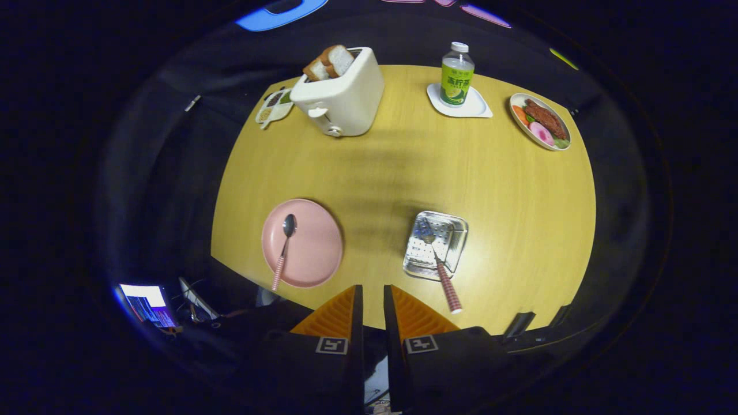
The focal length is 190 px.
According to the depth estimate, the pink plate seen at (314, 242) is 37.6 cm from the camera.
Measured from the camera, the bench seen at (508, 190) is 29.5 cm away.
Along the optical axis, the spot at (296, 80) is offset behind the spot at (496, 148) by 17.6 cm.
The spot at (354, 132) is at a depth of 36.4 cm.
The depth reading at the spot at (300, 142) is 42.5 cm.
